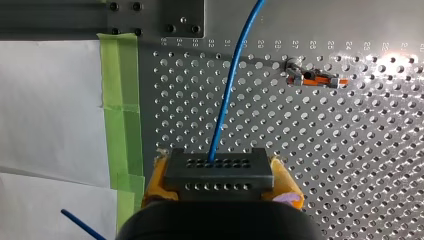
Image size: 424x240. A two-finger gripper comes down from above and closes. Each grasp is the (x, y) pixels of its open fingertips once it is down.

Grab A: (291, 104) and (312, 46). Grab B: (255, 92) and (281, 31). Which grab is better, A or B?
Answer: A

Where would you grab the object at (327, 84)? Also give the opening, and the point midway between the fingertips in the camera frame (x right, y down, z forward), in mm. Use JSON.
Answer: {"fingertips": [[305, 95], [314, 55]], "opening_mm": 31, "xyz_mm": [76, -41, 237]}

